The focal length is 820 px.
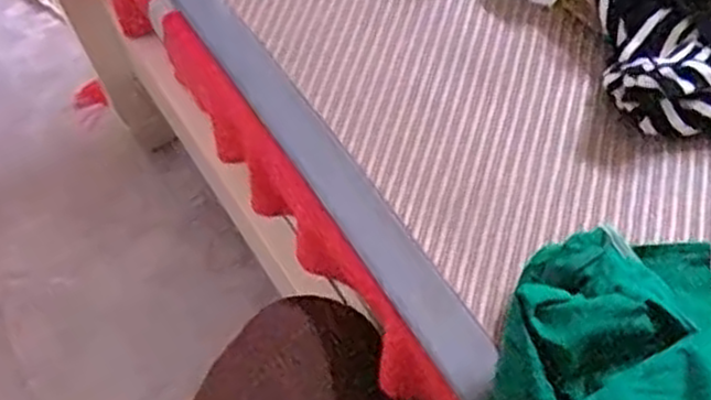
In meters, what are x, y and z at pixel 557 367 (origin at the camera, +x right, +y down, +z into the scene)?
(0.111, 0.092, 0.443)

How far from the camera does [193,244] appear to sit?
3.619ft

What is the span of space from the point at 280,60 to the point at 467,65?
0.151 m

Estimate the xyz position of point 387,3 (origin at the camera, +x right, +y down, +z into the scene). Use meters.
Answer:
(0.029, -0.169, 0.705)

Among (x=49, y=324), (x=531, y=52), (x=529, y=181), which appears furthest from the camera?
(x=49, y=324)

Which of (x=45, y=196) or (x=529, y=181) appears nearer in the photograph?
(x=529, y=181)

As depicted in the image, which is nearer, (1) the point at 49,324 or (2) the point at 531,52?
(2) the point at 531,52

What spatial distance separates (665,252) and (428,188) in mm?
168

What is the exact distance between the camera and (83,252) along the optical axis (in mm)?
1103

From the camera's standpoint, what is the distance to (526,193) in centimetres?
58.2

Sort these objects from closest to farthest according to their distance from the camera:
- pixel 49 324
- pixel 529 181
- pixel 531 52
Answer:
1. pixel 529 181
2. pixel 531 52
3. pixel 49 324

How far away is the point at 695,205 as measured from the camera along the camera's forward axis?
1.833ft

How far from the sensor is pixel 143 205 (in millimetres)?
1136

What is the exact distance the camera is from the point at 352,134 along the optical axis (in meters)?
0.623

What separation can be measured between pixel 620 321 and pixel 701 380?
7.6 centimetres

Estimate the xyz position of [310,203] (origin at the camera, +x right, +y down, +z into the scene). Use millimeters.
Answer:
(-35, 3, 666)

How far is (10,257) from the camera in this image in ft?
3.603

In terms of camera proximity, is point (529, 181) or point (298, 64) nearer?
point (529, 181)

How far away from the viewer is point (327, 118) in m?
0.632

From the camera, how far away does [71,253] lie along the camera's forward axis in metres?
1.101

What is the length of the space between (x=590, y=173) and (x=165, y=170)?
0.724 m

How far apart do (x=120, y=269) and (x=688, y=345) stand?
847 mm

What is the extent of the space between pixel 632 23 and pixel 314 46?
0.835 ft
